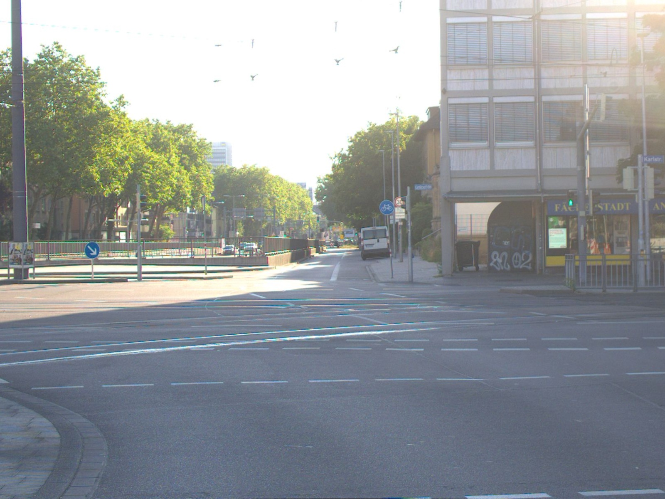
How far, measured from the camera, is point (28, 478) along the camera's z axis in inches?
352

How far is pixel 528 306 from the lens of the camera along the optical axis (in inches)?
1154

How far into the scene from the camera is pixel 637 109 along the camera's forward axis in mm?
52910

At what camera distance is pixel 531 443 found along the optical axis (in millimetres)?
10404

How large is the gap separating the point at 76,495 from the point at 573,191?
45.7 meters

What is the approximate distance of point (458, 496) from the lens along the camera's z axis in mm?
8445

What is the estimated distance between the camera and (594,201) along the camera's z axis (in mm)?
49731

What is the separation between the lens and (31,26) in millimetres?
49092

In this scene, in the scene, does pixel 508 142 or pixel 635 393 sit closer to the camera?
pixel 635 393

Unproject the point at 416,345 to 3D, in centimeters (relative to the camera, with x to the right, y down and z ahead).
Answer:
(115, 130, 1947)

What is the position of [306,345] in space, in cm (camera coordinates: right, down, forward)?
(-37, 131, 1958)

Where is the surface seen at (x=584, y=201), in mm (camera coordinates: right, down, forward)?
(8849, -1685, 49800)

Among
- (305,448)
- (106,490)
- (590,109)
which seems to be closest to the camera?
(106,490)

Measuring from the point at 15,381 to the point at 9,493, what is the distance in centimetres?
675

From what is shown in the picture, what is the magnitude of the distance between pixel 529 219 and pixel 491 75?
658cm

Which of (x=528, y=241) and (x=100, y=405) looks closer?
(x=100, y=405)

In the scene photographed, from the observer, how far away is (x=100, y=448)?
10257mm

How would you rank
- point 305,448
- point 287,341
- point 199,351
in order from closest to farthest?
1. point 305,448
2. point 199,351
3. point 287,341

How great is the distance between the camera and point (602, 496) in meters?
8.39

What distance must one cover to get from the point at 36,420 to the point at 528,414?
416 centimetres

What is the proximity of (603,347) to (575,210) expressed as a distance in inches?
1359

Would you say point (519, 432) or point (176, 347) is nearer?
point (519, 432)

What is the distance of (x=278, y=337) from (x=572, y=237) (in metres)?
34.8
